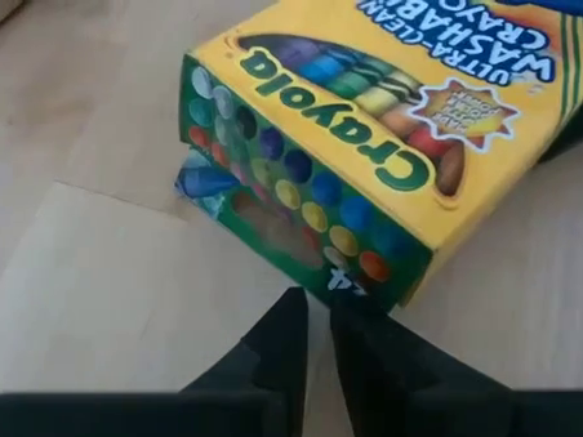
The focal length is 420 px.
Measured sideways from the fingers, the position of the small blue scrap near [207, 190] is 3.1 cm left.
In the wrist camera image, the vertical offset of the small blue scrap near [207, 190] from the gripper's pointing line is 2.8 cm up.
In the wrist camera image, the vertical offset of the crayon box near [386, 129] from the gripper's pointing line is 4.7 cm up.
